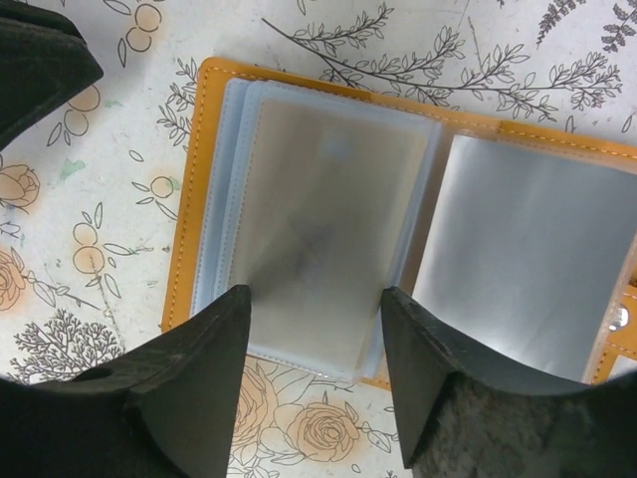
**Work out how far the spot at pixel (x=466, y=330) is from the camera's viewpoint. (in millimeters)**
145 mm

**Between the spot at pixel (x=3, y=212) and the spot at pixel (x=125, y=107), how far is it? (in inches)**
2.6 in

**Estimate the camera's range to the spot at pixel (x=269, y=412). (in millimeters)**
171 mm

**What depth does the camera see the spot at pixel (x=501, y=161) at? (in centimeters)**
13.5 cm

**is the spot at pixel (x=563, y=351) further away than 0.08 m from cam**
yes

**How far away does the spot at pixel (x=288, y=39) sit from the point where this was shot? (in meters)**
0.148 m

